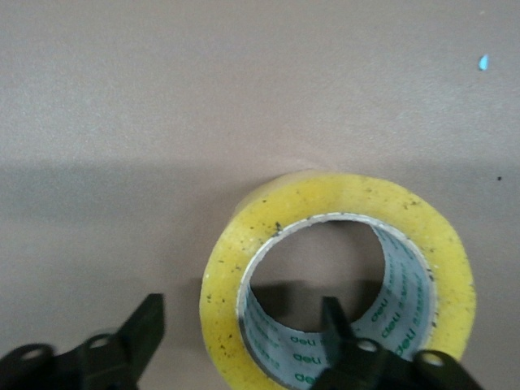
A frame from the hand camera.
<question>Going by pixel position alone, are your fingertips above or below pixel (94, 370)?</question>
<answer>above</answer>
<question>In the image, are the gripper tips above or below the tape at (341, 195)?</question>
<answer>below</answer>
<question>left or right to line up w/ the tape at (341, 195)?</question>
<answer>right</answer>
